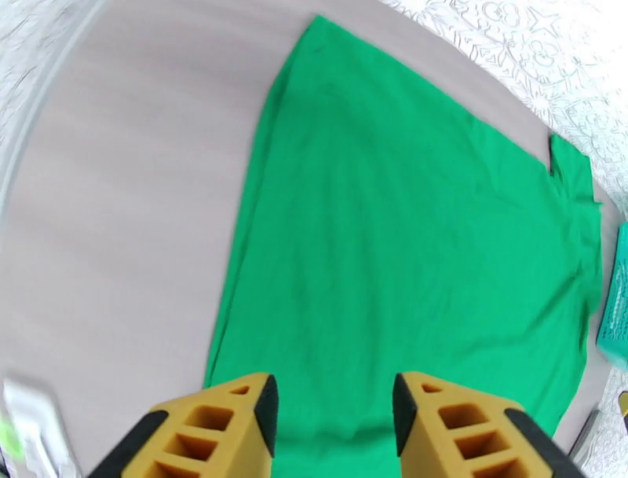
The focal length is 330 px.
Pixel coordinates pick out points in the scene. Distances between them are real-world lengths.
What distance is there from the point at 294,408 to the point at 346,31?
13.73 inches

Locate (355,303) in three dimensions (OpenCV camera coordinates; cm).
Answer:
(2.7, 5.7, 26.8)

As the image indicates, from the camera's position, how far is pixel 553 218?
15.36 inches

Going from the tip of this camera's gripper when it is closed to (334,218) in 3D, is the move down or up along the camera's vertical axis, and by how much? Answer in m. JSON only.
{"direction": "up", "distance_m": 0.061}

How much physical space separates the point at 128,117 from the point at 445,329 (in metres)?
0.342

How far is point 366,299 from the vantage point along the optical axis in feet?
0.890

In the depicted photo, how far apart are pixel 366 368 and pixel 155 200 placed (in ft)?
0.717

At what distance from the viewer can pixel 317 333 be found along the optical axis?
0.833 ft

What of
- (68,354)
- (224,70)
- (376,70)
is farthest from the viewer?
(376,70)

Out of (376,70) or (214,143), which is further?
(376,70)

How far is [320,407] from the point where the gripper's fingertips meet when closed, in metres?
0.187

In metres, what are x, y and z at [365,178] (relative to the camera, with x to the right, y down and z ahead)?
(0.036, -0.048, 0.278)

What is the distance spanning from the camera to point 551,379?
0.387 metres

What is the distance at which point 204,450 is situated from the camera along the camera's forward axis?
59 mm

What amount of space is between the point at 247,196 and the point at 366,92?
14.7 centimetres

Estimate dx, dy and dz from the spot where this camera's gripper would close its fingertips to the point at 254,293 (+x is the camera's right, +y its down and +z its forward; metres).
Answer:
(-0.053, -0.005, 0.149)

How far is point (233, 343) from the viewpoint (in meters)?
0.230

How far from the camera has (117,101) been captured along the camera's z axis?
206mm

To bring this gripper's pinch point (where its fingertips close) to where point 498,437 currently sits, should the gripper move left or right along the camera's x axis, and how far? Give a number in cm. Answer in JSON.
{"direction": "right", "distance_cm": 3.5}

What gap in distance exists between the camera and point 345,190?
0.886 feet

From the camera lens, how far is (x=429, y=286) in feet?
0.969

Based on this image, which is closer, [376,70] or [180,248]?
[180,248]

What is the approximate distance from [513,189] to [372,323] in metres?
0.247

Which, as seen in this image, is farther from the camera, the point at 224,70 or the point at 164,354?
the point at 224,70

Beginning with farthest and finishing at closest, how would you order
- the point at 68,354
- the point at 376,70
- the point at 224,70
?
the point at 376,70 → the point at 224,70 → the point at 68,354

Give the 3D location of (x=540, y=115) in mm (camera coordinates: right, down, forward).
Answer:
(328, -178, 388)
